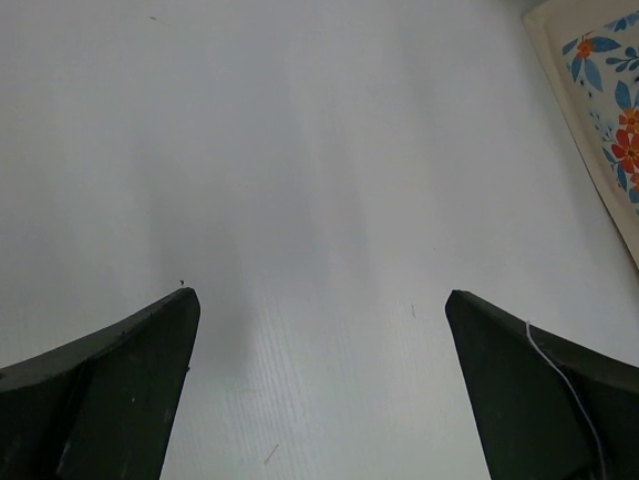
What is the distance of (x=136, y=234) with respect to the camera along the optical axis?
11.39 inches

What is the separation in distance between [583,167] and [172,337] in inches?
18.43

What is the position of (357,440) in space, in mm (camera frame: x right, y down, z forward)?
(27, 146, 310)

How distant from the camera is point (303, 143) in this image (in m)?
0.344

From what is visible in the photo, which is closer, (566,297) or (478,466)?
(478,466)

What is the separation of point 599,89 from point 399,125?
0.686 ft

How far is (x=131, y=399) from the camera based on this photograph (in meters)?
0.099

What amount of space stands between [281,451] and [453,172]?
0.270 m

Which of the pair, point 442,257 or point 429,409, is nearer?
point 429,409

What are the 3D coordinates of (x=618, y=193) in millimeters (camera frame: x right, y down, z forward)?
(310, -48, 435)

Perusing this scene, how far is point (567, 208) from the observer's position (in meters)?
0.428

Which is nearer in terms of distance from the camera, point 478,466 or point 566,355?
point 566,355

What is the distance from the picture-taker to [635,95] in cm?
37.7

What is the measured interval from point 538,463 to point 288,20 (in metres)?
0.365

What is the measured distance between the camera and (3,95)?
280 mm

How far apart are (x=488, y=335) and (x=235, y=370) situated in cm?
21.4

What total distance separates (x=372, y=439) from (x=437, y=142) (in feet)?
0.841

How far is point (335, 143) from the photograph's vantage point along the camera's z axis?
0.353 m

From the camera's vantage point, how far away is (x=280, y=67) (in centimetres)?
35.1

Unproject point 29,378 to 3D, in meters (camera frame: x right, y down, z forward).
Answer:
(-0.051, 0.024, 0.076)

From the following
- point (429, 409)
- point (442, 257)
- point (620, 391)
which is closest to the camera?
point (620, 391)

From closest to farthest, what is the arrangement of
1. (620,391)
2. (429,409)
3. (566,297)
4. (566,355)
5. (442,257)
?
1. (620,391)
2. (566,355)
3. (429,409)
4. (442,257)
5. (566,297)

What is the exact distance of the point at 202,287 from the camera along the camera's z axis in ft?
0.972
